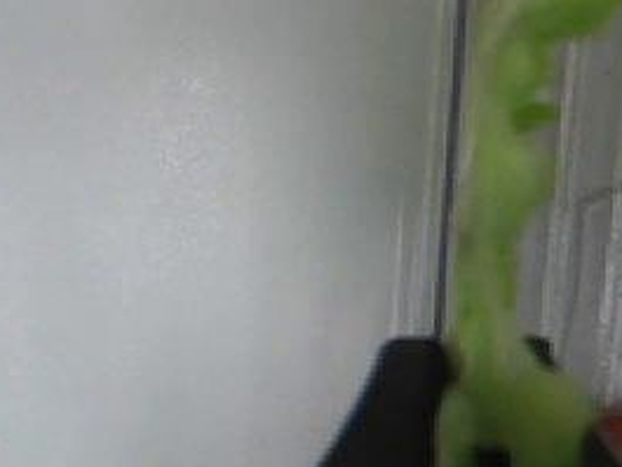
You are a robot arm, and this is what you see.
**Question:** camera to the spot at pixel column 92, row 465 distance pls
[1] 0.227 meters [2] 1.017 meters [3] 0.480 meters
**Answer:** [1] 0.227 meters

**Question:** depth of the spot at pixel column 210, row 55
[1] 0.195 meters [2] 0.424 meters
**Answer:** [1] 0.195 meters

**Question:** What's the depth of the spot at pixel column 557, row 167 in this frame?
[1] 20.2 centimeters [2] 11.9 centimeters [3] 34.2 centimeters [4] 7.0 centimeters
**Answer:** [1] 20.2 centimeters

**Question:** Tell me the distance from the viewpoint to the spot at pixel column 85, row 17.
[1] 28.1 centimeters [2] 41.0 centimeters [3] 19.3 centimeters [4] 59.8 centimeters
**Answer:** [3] 19.3 centimeters

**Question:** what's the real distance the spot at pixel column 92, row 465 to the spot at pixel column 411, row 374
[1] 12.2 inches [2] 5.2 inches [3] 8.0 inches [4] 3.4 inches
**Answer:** [2] 5.2 inches

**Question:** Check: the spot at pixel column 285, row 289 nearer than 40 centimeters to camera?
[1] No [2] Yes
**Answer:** [2] Yes

